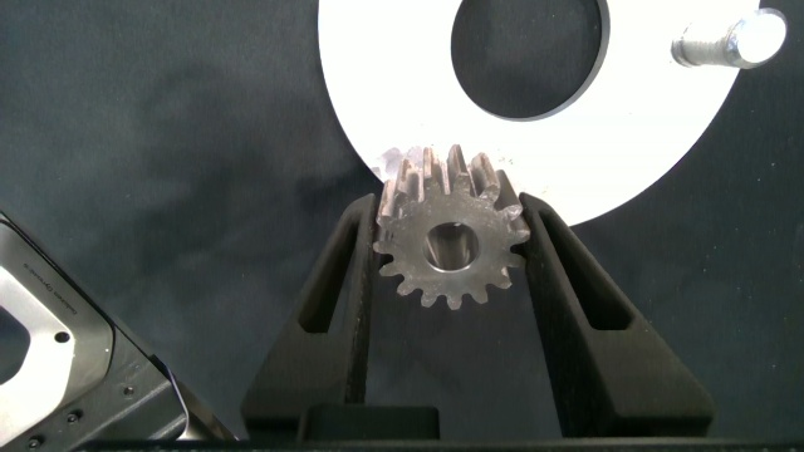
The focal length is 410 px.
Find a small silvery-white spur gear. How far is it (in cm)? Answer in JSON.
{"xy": [450, 239], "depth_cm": 12.0}
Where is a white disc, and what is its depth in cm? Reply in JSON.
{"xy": [582, 156], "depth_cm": 14.3}
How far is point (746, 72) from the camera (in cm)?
13.6
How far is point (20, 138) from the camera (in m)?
0.163
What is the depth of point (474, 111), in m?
0.137
